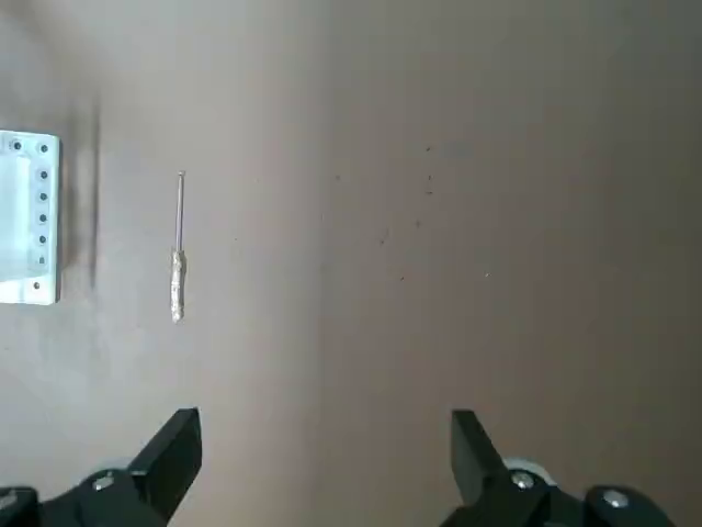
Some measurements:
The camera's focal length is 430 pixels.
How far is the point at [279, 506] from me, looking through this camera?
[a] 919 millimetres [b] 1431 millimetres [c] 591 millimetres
[c] 591 millimetres

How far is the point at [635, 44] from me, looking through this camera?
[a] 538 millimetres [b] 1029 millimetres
[a] 538 millimetres

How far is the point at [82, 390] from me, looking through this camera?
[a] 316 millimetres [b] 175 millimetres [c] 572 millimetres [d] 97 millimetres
[c] 572 millimetres

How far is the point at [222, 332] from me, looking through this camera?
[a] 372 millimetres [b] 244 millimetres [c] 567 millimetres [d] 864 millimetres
[c] 567 millimetres

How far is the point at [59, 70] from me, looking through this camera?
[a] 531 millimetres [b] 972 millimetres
[a] 531 millimetres

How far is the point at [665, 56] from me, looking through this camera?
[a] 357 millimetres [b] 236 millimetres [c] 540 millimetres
[c] 540 millimetres

